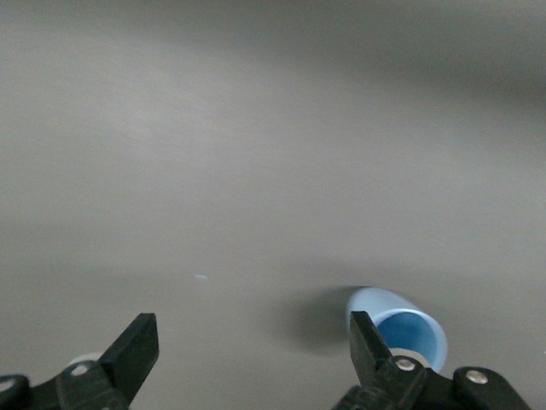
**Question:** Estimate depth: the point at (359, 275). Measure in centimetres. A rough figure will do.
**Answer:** ~41 centimetres

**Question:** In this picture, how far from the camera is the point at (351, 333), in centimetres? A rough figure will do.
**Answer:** ~15 centimetres

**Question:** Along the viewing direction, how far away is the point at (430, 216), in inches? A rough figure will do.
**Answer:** ~16 inches

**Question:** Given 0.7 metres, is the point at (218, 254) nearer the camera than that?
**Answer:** yes

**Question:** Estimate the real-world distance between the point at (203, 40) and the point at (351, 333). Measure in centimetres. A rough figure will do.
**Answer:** ~37 centimetres

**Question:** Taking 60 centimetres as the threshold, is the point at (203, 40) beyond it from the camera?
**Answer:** no

